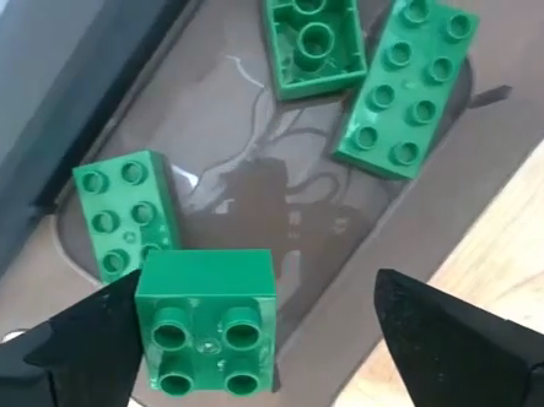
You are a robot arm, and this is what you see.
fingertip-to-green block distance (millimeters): 24
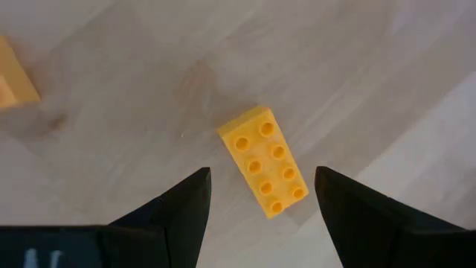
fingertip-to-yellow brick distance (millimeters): 28
